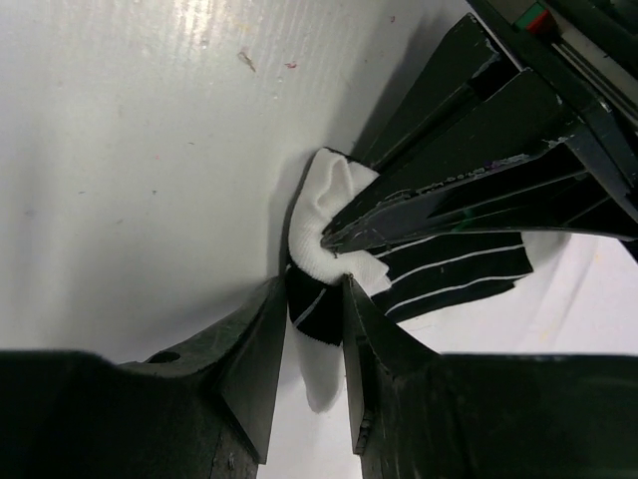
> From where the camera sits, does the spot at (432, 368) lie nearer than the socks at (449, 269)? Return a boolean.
True
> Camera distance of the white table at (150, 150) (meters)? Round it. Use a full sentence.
In this image, the depth of the white table at (150, 150) is roughly 0.11 meters.
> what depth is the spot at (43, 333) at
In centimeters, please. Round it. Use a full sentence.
Relative to the camera, the spot at (43, 333) sits at a depth of 11 centimeters.
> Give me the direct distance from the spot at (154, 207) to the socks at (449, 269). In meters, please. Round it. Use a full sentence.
The 3D distance between the spot at (154, 207) and the socks at (449, 269) comes to 0.14 meters.
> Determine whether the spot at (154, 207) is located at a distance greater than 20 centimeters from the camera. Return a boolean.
False
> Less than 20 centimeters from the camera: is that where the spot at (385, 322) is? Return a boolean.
True
